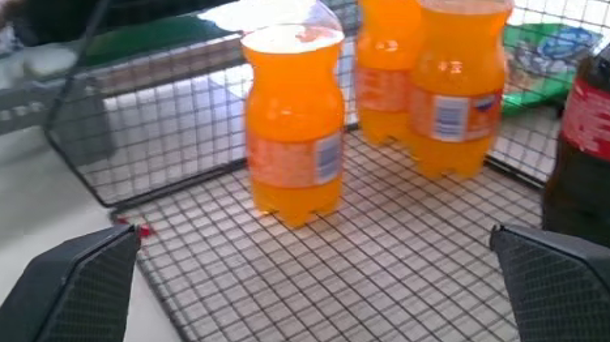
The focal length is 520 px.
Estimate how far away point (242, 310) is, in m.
0.286
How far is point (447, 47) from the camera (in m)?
0.326
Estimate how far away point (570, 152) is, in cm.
26.4
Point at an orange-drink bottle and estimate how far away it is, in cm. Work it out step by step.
Pixel: (459, 76)
Edges: (421, 45), (504, 54)
Span in the image = √((504 - 421)² + (54 - 45)²) = 83 px
Real span ≈ 5.3 cm
Depth = focal length × real span / span in the image = 520 × 5.3 / 83 = 33.2 cm
